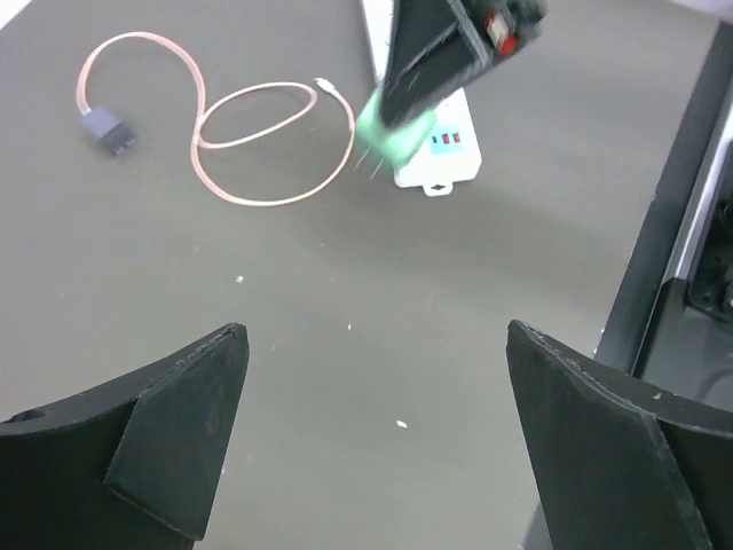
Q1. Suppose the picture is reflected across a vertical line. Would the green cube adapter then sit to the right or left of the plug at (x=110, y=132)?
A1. left

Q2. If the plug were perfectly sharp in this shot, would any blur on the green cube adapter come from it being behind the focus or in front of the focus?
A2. in front of the focus

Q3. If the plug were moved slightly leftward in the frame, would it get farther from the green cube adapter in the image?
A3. yes

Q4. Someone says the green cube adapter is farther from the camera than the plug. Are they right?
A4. no

